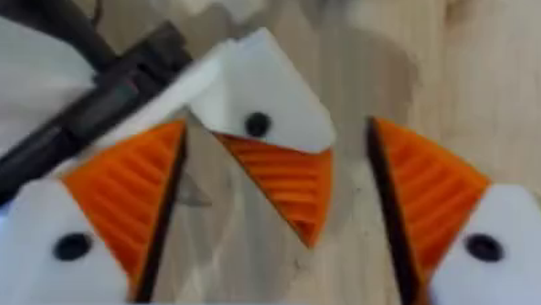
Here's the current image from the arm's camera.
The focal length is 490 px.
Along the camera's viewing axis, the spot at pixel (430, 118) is 37.7 cm out.
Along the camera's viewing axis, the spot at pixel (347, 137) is 38.5 cm out.
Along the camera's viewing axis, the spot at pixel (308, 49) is 36.1 cm out.
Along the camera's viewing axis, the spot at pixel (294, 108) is 19.5 cm out.
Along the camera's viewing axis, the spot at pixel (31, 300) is 11.1 cm out.
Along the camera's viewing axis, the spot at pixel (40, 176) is 19.3 cm out.
